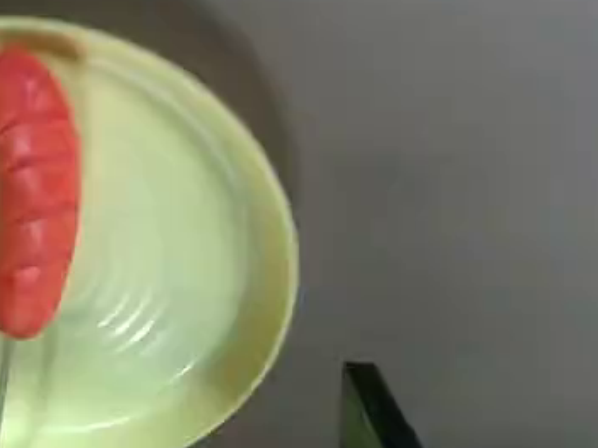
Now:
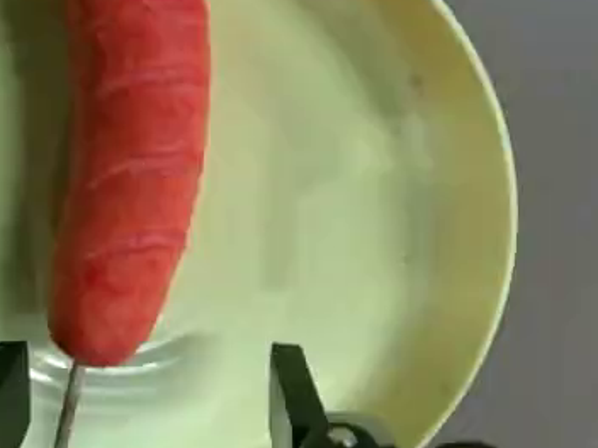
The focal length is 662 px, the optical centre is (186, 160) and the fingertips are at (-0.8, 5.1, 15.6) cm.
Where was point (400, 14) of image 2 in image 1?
[206, 116]
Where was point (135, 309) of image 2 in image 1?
[39, 303]
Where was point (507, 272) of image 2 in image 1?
[293, 278]
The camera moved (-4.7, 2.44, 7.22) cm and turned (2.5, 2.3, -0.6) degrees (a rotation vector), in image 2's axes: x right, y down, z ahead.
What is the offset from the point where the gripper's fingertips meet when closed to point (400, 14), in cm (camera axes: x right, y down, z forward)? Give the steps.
In image 1: (206, 116)
Lens distortion: small
With the camera's turn undone = (206, 116) rotated by (-2.5, -2.3, 0.6) degrees = (180, 145)
Shift in x = 180 - 400 = -220 px
Pixels from centre = 180 - 186 = -6 px
Depth = (focal length * move right - pixels from centre * move ahead) / shift = (662 * (-4.7) - (-6) * 7.22) / (-220) = (-3111.4 - (-43.32)) / (-220) = -3068.08 / (-220) = 13.9 cm
Right of the camera = (x - centre x) * depth / focal length = (400 - 186) * 13.9 / 662 = 4.5 cm
Down from the camera = (y - centre y) * depth / focal length = (14 - 160) * 13.9 / 662 = -3.1 cm
From the fingertips = (right, down, depth) - fingertips = (4.5, -3.1, 13.9) - (-0.8, 5.1, 15.6) = (5.3, -8.2, -1.7) cm
Between the fingers? no
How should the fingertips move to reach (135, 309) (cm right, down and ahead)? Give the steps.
In image 1: (39, 303)
Lens distortion: small
With the camera's turn undone = (39, 303) rotated by (-2.5, -2.3, 0.6) degrees = (7, 333)
Shift in x = 7 - 135 = -128 px
Pixels from centre = 7 - 186 = -179 px
Depth = (focal length * move right - pixels from centre * move ahead) / shift = (662 * (-4.7) - (-179) * 7.22) / (-128) = (-3111.4 - (-1292.38)) / (-128) = -1819.02 / (-128) = 14.2 cm
Right of the camera = (x - centre x) * depth / focal length = (135 - 186) * 14.2 / 662 = -1.1 cm
Down from the camera = (y - centre y) * depth / focal length = (309 - 160) * 14.2 / 662 = 3.2 cm
From the fingertips = (right, down, depth) - fingertips = (-1.1, 3.2, 14.2) - (-0.8, 5.1, 15.6) = (-0.3, -1.9, -1.4) cm
Between the fingers? no
